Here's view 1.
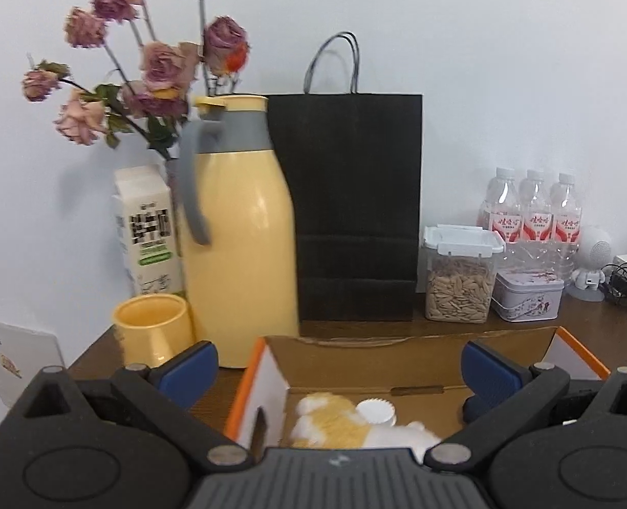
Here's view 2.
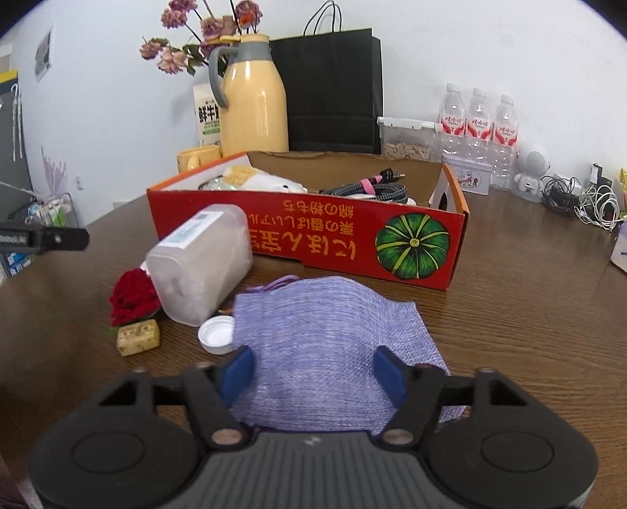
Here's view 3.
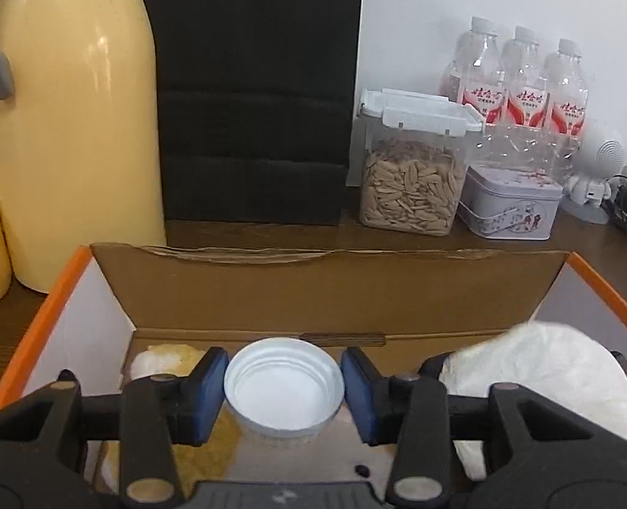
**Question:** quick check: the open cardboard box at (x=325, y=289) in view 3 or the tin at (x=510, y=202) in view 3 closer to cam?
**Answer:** the open cardboard box

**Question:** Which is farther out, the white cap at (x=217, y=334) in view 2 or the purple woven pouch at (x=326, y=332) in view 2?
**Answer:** the white cap

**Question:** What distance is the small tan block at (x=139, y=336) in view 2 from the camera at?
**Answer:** approximately 18.0 centimeters

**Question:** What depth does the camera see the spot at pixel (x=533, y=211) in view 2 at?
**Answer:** approximately 44.2 centimeters

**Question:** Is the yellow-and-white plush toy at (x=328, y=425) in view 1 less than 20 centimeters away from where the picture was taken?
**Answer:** nope

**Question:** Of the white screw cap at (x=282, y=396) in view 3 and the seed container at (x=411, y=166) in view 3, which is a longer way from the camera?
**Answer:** the seed container

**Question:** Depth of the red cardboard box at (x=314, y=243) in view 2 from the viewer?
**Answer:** approximately 25.2 centimeters

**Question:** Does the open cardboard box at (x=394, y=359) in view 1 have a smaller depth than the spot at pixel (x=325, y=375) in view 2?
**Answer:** nope

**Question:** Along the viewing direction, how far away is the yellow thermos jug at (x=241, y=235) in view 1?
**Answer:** approximately 40.5 centimeters

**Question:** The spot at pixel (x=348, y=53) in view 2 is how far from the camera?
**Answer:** approximately 46.0 centimeters

